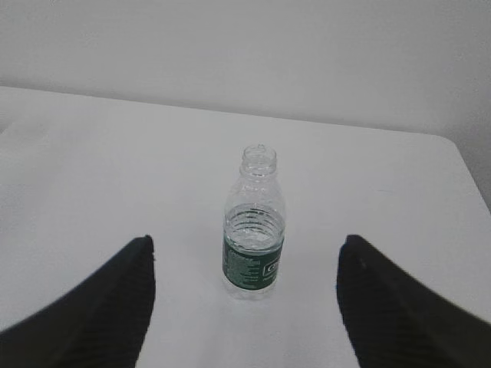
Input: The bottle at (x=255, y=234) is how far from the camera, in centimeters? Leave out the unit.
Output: 35.8
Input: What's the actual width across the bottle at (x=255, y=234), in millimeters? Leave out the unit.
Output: 58
